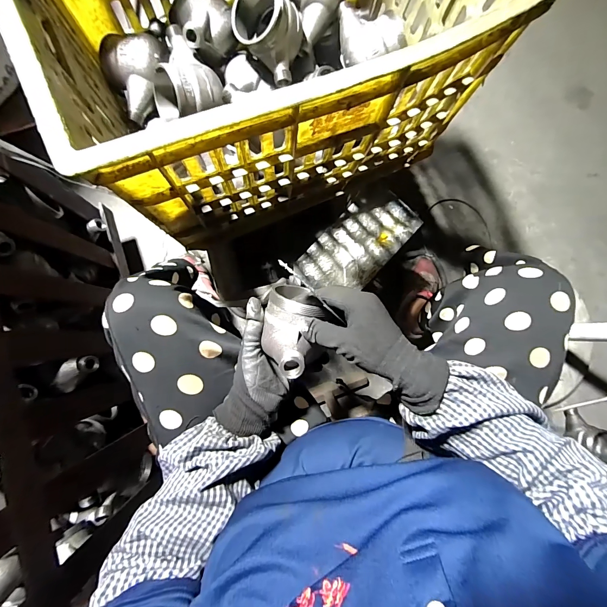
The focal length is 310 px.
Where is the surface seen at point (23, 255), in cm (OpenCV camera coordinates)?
(-38.3, -6.6, 42.5)

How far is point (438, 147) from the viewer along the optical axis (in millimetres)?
889

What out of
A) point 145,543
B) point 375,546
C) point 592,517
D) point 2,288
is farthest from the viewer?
point 2,288

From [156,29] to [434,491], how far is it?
2.263 feet

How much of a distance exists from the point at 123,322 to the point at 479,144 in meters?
1.034

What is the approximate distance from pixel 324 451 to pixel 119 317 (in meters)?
0.277

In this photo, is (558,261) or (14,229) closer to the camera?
(14,229)

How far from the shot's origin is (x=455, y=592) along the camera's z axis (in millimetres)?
183

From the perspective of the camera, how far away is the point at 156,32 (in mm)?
470

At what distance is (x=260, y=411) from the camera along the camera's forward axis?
1.197 feet

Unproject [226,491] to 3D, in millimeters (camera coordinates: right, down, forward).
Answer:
(-77, 190, 314)

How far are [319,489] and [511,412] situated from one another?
0.194 metres

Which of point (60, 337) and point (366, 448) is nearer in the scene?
point (366, 448)

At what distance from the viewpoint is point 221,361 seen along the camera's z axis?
0.397 m

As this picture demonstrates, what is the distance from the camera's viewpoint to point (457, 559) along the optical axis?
0.198 metres

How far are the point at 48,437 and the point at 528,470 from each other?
0.582 metres

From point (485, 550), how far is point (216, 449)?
24.7cm

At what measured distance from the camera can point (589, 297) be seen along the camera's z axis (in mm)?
900

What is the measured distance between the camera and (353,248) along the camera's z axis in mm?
565

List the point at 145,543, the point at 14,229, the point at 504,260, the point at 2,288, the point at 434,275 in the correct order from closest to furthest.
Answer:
the point at 145,543 → the point at 2,288 → the point at 14,229 → the point at 504,260 → the point at 434,275

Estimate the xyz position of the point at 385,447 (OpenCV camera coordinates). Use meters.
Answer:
(0.093, 0.163, 0.354)

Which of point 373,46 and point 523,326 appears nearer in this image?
point 523,326

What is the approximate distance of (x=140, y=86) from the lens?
45.2 centimetres
